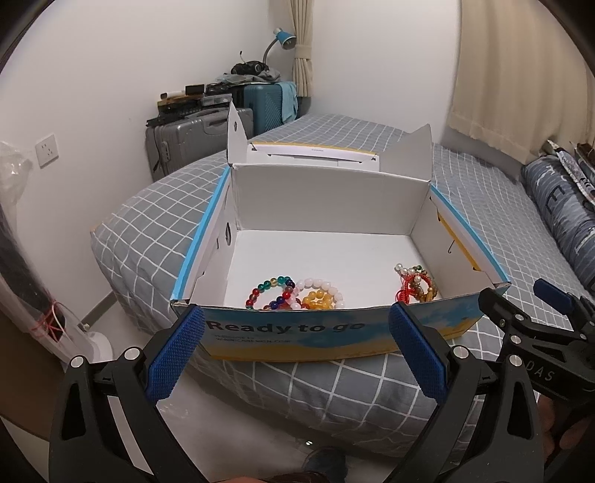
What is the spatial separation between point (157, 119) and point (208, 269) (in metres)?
0.798

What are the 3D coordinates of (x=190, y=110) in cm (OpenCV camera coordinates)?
(-43.3, -55.2, 75.2)

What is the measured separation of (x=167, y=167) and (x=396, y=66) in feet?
4.181

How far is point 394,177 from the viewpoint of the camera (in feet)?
1.092

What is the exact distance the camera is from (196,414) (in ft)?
1.840

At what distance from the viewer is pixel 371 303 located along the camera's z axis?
29.0cm

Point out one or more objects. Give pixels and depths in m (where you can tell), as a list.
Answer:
- floor [112, 308]: 0.796 m
- desk lamp [281, 38]
- open cardboard box [298, 330]: 0.169 m

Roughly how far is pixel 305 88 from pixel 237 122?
3.353 feet

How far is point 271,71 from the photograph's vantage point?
96.3cm

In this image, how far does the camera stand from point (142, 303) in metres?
0.309

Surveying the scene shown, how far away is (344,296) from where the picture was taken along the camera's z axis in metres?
0.298

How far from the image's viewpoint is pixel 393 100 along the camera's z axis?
3.407 ft

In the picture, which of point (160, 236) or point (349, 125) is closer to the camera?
point (160, 236)

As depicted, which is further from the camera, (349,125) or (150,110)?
(349,125)

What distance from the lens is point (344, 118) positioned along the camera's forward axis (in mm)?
1180

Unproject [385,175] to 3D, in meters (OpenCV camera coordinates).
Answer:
(0.141, -0.109, 0.332)

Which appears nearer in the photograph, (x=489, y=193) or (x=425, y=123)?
(x=489, y=193)

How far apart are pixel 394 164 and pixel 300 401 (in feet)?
1.662
